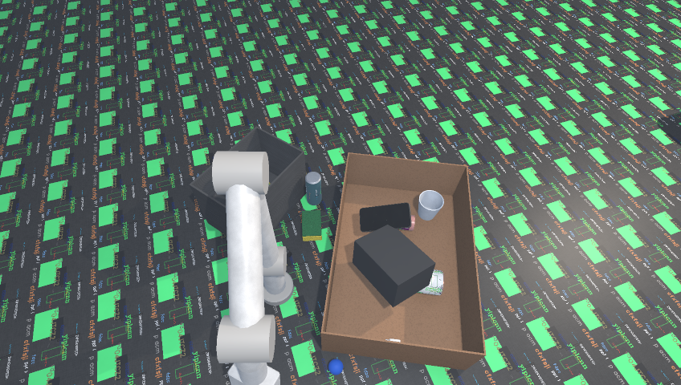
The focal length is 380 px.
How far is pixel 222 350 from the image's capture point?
623mm

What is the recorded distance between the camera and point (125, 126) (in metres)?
1.556

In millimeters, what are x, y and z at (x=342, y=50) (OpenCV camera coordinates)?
(10, -717, 1909)

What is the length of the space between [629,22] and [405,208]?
6.674 feet

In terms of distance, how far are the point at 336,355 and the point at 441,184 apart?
0.675m

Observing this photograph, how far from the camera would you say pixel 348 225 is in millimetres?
1301

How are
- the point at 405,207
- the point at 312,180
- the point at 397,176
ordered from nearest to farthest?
the point at 405,207 < the point at 312,180 < the point at 397,176

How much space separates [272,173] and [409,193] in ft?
1.702

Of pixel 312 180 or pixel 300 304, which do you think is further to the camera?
pixel 312 180

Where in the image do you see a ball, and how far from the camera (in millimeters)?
(336,366), 1001 millimeters

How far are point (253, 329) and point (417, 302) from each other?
646 mm

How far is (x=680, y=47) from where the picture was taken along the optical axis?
2.011m

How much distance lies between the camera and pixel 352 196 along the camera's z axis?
1.373 metres

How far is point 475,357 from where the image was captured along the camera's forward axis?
928mm

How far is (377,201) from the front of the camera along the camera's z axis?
4.474 ft

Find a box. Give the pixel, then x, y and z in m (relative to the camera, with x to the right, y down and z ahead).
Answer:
(393,264), at (0.142, 0.194, 1.019)

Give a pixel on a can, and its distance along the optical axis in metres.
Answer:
[313,188], 1.261 metres

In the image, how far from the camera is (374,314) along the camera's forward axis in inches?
44.22

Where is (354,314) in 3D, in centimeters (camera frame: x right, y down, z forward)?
(4.2, 36.1, 112.1)

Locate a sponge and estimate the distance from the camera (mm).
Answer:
(311,225), 1256 mm

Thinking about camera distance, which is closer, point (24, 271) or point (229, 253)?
point (229, 253)
